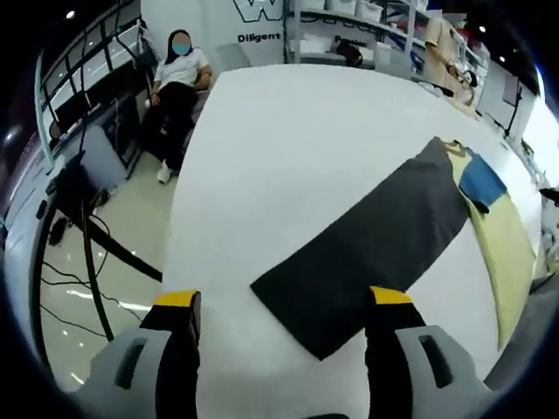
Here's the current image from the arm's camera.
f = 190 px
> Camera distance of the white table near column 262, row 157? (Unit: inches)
9.8
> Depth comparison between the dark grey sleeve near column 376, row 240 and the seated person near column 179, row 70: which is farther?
seated person
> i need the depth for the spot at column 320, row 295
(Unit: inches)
5.6
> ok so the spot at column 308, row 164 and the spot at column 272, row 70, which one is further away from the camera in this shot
spot at column 272, row 70
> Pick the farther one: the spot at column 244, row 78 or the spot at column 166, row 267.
spot at column 244, row 78
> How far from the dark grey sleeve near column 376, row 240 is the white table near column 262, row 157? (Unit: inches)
7.1
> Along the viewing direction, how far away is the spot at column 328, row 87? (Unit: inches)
17.7
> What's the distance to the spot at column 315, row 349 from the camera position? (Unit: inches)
4.5
